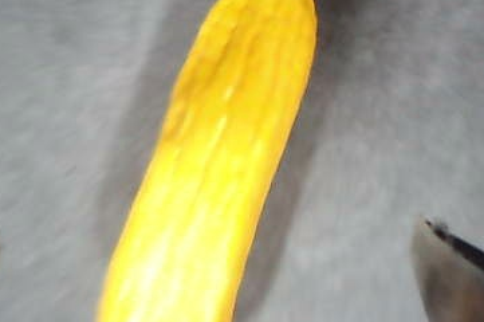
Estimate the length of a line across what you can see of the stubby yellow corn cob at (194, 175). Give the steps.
True size ≈ 3.6 cm
Opposite edges: (150, 161), (264, 197)
Apparent size = √((264 − 150)² + (197 − 161)²) = 120 px
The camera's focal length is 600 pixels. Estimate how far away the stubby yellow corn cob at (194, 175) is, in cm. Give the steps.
Depth = focal length × true size ÷ apparent size = 600 × 3.6 ÷ 120 = 18.0 cm
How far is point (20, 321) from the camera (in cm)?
23.0
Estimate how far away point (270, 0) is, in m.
0.168
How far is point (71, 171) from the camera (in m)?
0.217
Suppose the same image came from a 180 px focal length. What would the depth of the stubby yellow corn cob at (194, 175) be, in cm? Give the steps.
Depth = focal length × true size ÷ apparent size = 180 × 3.6 ÷ 120 = 5.4 cm
